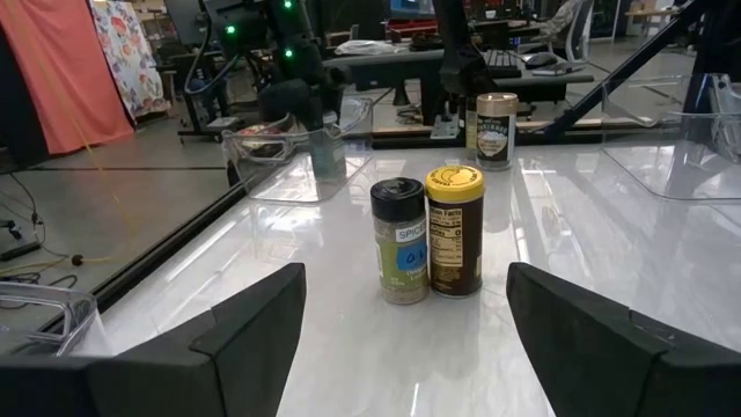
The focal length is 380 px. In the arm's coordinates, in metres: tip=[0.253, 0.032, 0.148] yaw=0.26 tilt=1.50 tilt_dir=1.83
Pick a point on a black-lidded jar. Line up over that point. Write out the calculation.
Black-lidded jar: pixel (398, 257)
Spot straight below the gripper: below the picture
Error right in the picture ≈ 0.002 m
Error up in the picture ≈ 0.178 m
Picture right, in the arm's axes = (cos(yaw), sin(yaw)) = (cos(0.26), sin(0.26)) = (0.966, 0.257)
Picture up, in the arm's axes = (-sin(yaw), cos(yaw)) = (-0.257, 0.966)
Move = error right * picture right + error up * picture up = 0.002 * (0.966, 0.257) + 0.178 * (-0.257, 0.966) = (-0.044, 0.172) m
Goal = tip + move = (0.253, 0.032) + (-0.044, 0.172) = (0.209, 0.204) m
Distance to move = sqrt((-0.044)^2 + 0.172^2) = 0.178 m
Lined up to begin with (within 0.02 m)? 0.178 >= 0.02, so no
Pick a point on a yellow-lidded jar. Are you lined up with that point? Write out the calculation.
Yellow-lidded jar: pixel (455, 229)
Spot straight below the gripper: below the picture
Error right in the picture ≈ 0.049 m
Error up in the picture ≈ 0.181 m
Picture right, in the arm's axes = (cos(yaw), sin(yaw)) = (cos(0.26), sin(0.26)) = (0.966, 0.257)
Picture up, in the arm's axes = (-sin(yaw), cos(yaw)) = (-0.257, 0.966)
Move = error right * picture right + error up * picture up = 0.049 * (0.966, 0.257) + 0.181 * (-0.257, 0.966) = (0.001, 0.187) m
Goal = tip + move = (0.253, 0.032) + (0.001, 0.187) = (0.254, 0.219) m
Distance to move = sqrt(0.001^2 + 0.187^2) = 0.187 m
Lined up (within 0.02 m)? 0.187 >= 0.02, so no
